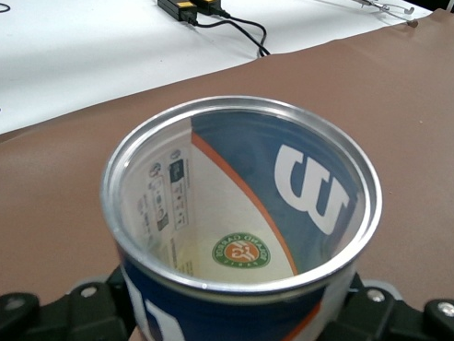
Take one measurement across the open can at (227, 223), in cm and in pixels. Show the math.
Real span ≈ 7.6 cm
Endpoints: (107, 223), (378, 223)
Span in pixels = 378 − 107 = 271 px
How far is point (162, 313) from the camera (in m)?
0.092
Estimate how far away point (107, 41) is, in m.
0.627
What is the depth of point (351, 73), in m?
0.618
